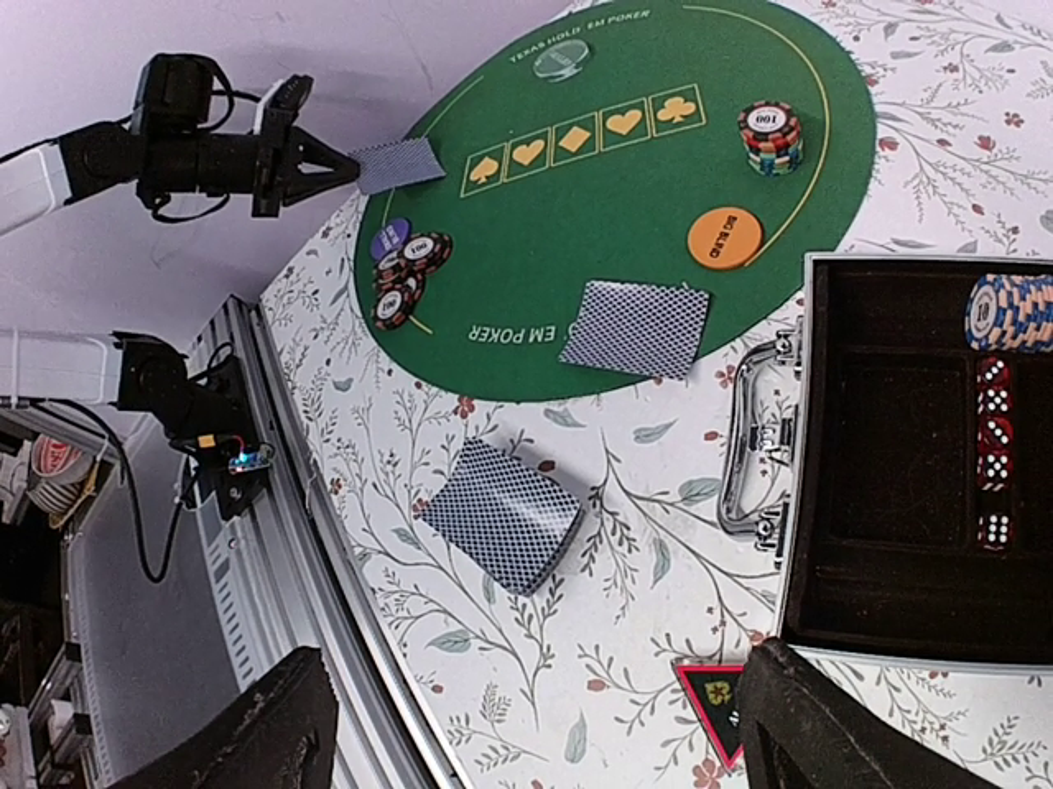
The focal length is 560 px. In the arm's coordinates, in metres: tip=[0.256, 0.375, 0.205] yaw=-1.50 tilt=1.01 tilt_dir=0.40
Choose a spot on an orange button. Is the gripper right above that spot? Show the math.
Orange button: pixel (726, 237)
Where the gripper would land: (719, 658)
Error right in the image ≈ 0.045 m
Error up in the image ≈ 0.243 m
Image right, in the arm's axes = (cos(yaw), sin(yaw)) = (cos(-1.50), sin(-1.50)) = (0.071, -0.997)
Image up, in the arm's axes = (-sin(yaw), cos(yaw)) = (0.997, 0.071)
Move = error right × image right + error up × image up = 0.045 × (0.071, -0.997) + 0.243 × (0.997, 0.071) = (0.245, -0.028) m
New position = tip + move = (0.256, 0.375) + (0.245, -0.028) = (0.501, 0.347) m
Distance to move = √(0.245² + (-0.028)²) = 0.247 m
Lined up (within 0.02 m)? 0.247 ≥ 0.02, so no
